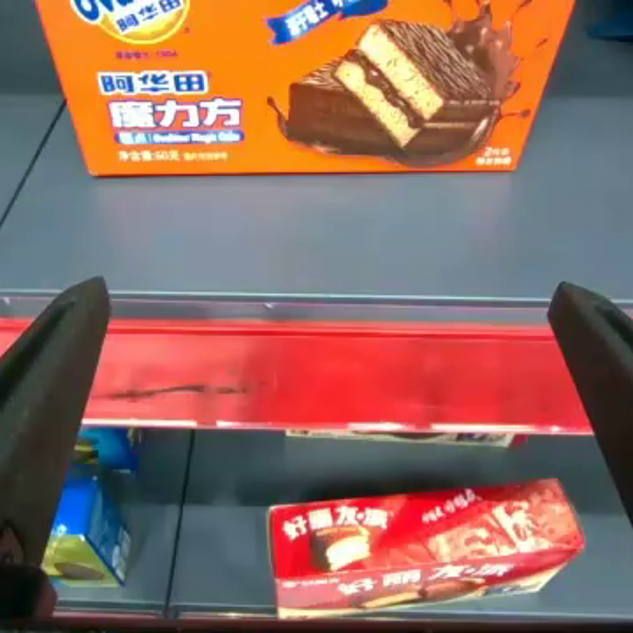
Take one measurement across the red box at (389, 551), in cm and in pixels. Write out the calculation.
True size ≈ 23.7 cm
Edge pixels: (272, 563), (580, 534)
Size in pixels = √((580 − 272)² + (563 − 534)²) = 309 px
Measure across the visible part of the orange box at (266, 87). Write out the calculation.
True size ≈ 17.3 cm
Edge pixels: (64, 87), (542, 87)
Size in pixels = 542 − 64 = 478 px
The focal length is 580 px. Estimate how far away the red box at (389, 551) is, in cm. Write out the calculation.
Distance from the camera = focal length × true size ÷ size in pixels = 580 × 23.7 ÷ 309 = 44.5 cm
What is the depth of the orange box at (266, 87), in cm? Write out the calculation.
Distance from the camera = focal length × true size ÷ size in pixels = 580 × 17.3 ÷ 478 = 21.0 cm
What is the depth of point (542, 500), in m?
0.453
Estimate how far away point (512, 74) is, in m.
0.206
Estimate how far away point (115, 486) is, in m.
0.565
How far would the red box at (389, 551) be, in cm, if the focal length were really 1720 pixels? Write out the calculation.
Distance from the camera = focal length × true size ÷ size in pixels = 1720 × 23.7 ÷ 309 = 131.9 cm
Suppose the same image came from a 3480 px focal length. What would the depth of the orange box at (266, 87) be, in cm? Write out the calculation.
Distance from the camera = focal length × true size ÷ size in pixels = 3480 × 17.3 ÷ 478 = 125.9 cm
